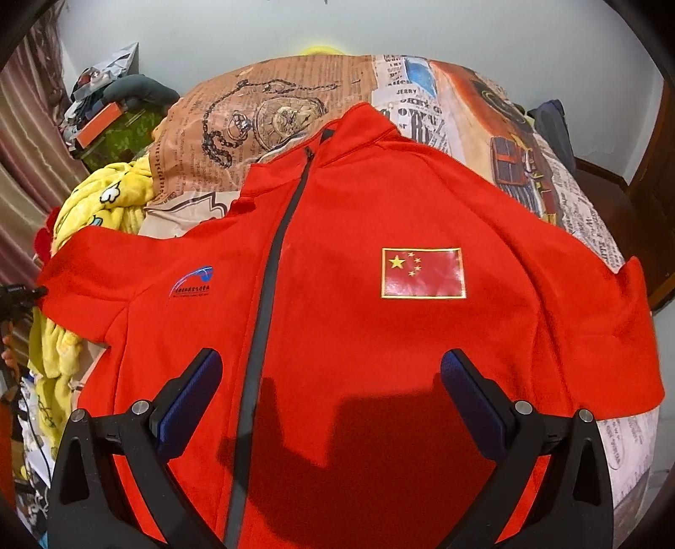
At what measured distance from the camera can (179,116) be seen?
13.95 inches

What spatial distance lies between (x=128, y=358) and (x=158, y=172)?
0.340 meters

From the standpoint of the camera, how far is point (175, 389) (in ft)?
0.245

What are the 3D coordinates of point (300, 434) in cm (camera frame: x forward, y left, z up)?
(13.3, 1.7, -9.2)

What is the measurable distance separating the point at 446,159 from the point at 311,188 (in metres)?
0.146

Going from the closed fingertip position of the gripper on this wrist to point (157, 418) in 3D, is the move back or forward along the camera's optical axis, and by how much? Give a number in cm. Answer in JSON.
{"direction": "back", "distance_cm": 7.0}

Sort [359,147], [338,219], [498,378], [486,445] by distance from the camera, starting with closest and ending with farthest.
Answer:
[486,445], [498,378], [338,219], [359,147]

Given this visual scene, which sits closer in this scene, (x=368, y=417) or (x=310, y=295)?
(x=368, y=417)

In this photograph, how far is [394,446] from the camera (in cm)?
12.2

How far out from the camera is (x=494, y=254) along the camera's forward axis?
16.2 centimetres

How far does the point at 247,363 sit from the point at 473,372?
0.447ft

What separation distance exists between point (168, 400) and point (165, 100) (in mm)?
1686

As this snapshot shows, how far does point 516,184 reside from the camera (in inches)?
10.19

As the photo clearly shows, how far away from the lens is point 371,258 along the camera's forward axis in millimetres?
184

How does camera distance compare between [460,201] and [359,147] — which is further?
[359,147]

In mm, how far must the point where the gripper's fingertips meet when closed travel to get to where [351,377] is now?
32

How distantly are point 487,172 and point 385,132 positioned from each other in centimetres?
15.0

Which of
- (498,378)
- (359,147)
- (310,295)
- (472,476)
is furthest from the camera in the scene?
(359,147)

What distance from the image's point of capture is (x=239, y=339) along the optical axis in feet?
0.574

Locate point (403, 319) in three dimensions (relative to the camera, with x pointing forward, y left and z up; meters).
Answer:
(0.160, -0.047, -0.026)

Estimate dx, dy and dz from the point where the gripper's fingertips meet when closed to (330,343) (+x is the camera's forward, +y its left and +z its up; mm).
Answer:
(32, 1, -4)

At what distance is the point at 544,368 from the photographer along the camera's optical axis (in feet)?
0.384

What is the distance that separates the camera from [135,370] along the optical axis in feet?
0.626

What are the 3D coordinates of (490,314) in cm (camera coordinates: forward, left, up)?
(14.7, -10.6, -2.3)

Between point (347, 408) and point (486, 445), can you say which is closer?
point (486, 445)

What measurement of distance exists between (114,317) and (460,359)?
347 mm

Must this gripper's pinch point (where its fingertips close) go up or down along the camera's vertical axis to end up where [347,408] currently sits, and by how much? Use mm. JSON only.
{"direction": "down", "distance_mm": 39}
